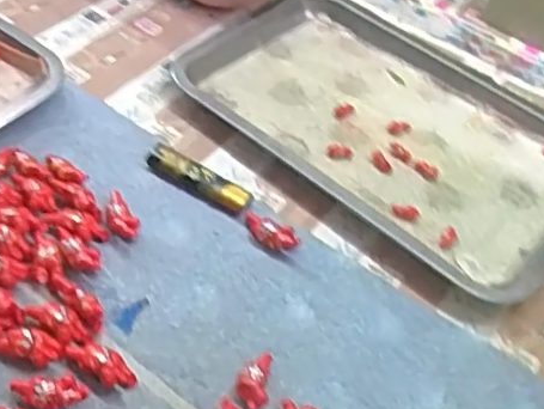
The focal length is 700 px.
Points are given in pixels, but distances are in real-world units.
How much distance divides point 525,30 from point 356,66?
0.193 meters

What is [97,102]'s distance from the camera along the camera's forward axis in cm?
54.0

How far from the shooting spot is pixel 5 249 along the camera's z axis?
0.425 m

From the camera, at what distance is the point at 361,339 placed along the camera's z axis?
17.74 inches

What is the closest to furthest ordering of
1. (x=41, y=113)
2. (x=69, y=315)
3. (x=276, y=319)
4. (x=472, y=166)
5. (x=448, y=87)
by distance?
(x=69, y=315) < (x=276, y=319) < (x=41, y=113) < (x=472, y=166) < (x=448, y=87)

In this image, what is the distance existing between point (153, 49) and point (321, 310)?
0.913 feet

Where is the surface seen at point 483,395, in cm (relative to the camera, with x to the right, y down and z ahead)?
(12.5, 11.5, 44.4)

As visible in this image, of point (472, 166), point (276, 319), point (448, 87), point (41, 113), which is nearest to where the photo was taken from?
point (276, 319)

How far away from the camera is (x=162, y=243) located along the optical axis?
0.465 meters

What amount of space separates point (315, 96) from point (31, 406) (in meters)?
0.351

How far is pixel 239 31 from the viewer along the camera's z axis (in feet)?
2.016

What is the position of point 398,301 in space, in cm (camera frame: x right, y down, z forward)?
(8.1, 6.4, 47.7)

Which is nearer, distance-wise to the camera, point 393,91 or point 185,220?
point 185,220

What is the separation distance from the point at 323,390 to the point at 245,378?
0.050 metres

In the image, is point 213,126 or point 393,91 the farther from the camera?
point 393,91

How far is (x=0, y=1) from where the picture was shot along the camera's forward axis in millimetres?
599

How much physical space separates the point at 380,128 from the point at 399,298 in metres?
0.160

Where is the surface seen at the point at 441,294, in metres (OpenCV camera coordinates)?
(0.110, 0.060, 0.485)

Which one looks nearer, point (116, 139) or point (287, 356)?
point (287, 356)

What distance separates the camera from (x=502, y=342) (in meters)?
0.473

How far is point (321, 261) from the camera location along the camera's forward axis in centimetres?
48.3

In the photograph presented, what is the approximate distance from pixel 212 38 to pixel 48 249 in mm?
261

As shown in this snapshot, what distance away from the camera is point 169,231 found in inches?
18.61
